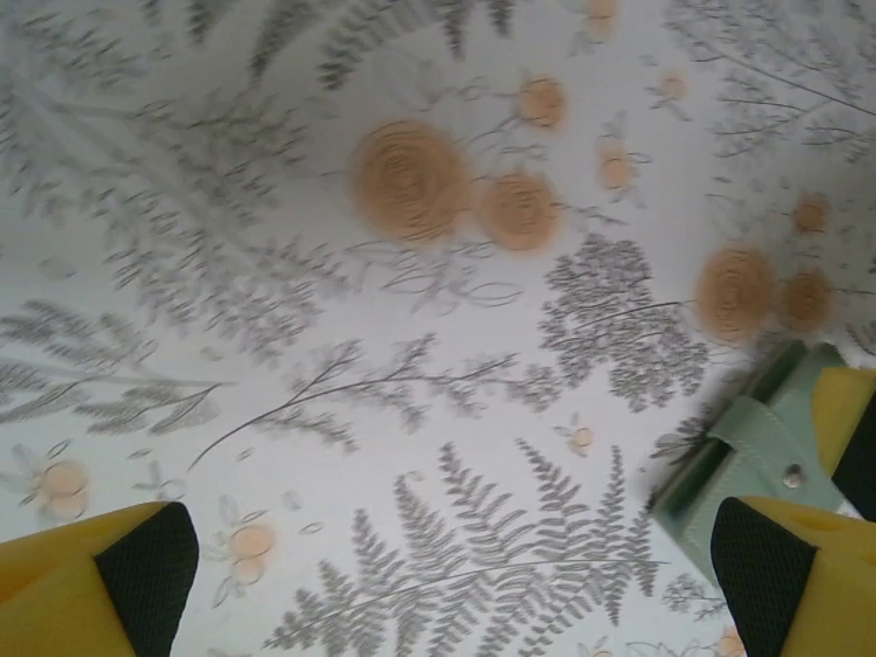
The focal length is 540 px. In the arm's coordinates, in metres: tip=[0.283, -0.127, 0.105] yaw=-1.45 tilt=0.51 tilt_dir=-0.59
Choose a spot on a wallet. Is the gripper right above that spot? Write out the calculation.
Wallet: at (758, 451)
Spot straight below the gripper: (358, 413)
Error right in the picture ≈ 0.155 m
Error up in the picture ≈ -0.026 m
Picture right, in the arm's axes = (cos(yaw), sin(yaw)) = (cos(-1.45), sin(-1.45)) = (0.121, -0.993)
Picture up, in the arm's axes = (-sin(yaw), cos(yaw)) = (0.993, 0.121)
Move = error right × picture right + error up × picture up = 0.155 × (0.121, -0.993) + (-0.026) × (0.993, 0.121) = (-0.007, -0.157) m
Target = tip + move = (0.283, -0.127) + (-0.007, -0.157) = (0.276, -0.284) m
Distance to move = √((-0.007)² + (-0.157)²) = 0.157 m
Lined up (within 0.02 m)? 0.157 ≥ 0.02, so no
